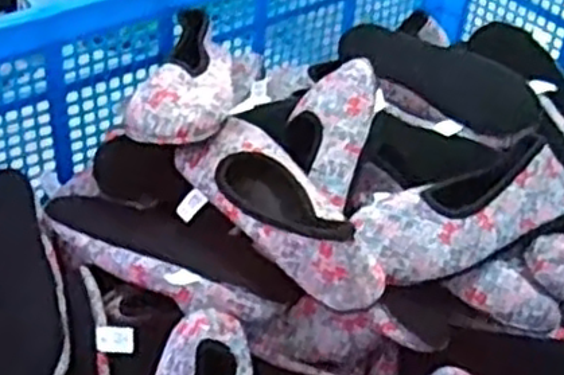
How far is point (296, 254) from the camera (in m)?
0.76
